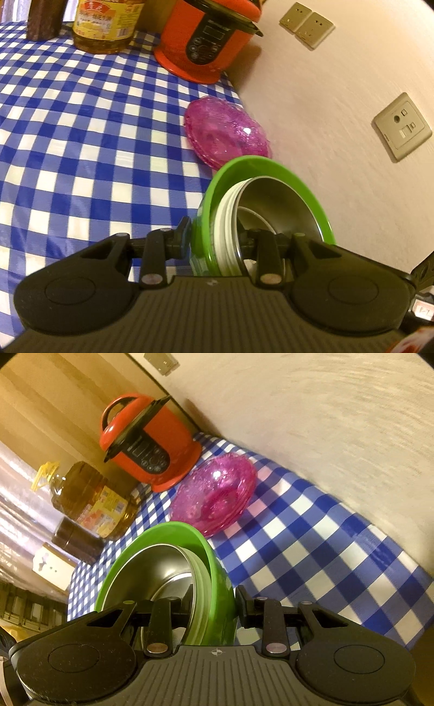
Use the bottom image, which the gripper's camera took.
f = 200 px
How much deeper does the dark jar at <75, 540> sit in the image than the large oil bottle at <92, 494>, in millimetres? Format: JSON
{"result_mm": 104}
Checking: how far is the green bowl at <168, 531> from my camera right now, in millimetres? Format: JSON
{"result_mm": 169}
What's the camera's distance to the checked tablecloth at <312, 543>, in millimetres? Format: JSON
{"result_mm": 243}
